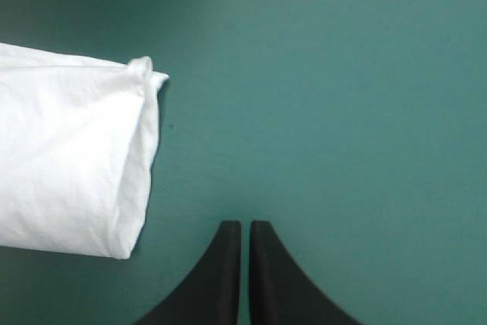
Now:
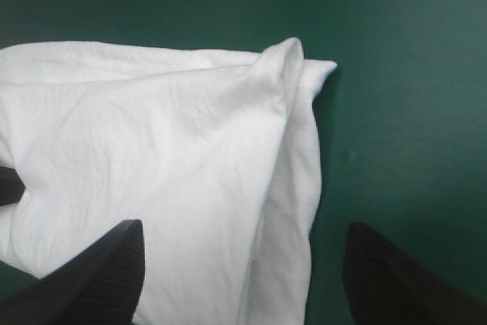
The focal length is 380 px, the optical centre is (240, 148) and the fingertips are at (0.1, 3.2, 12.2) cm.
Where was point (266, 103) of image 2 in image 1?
[132, 89]
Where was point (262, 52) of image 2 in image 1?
[128, 62]
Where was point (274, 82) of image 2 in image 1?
[140, 78]
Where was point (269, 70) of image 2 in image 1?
[137, 71]
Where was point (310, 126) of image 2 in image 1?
[154, 107]
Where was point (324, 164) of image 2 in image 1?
[159, 130]
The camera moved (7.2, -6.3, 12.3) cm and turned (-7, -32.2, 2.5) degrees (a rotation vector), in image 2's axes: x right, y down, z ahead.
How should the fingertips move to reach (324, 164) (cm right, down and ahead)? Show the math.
Match in image 1: (159, 130)
Lens distortion: small
With the camera's turn undone = (159, 130) rotated by (7, 32.2, -2.5) degrees = (378, 79)
Disparity in y = 79 - 164 = -85 px
Pixels from centre = 79 - 148 = -69 px
Depth = (focal length · move down - pixels from centre · move ahead) / disparity = (380 · (-6.3) - (-69) · 12.3) / (-85) = (-2394 - (-848.7)) / (-85) = -1545.3 / (-85) = 18.2 cm
Right of the camera = (x - centre x) · depth / focal length = (324 - 240) · 18.2 / 380 = 4.0 cm
Down from the camera = (y - centre y) · depth / focal length = (164 - 148) · 18.2 / 380 = 0.8 cm
From the fingertips = (right, down, depth) - fingertips = (4.0, 0.8, 18.2) - (0.1, 3.2, 12.2) = (3.9, -2.4, 6.0) cm
Between the fingers? no
